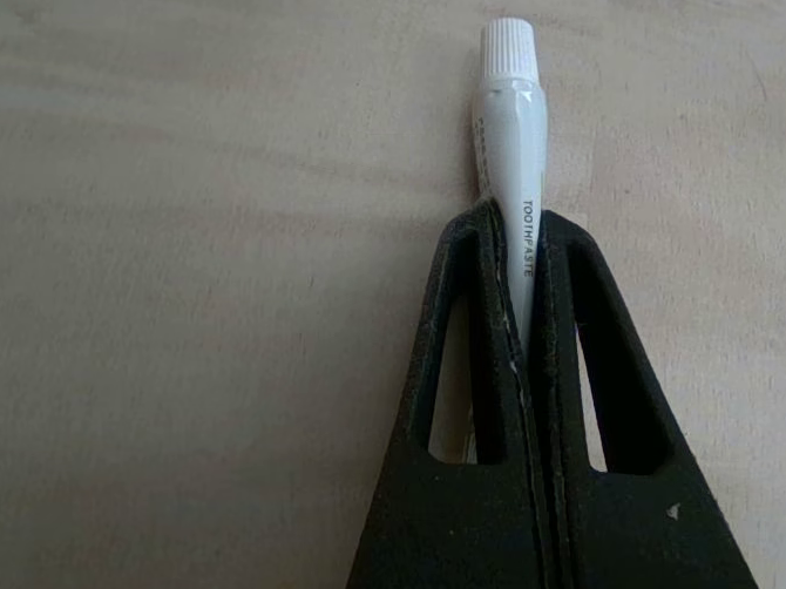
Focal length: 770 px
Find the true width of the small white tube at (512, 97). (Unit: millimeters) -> 10 millimeters
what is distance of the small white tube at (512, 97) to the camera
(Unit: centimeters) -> 12.3 centimeters
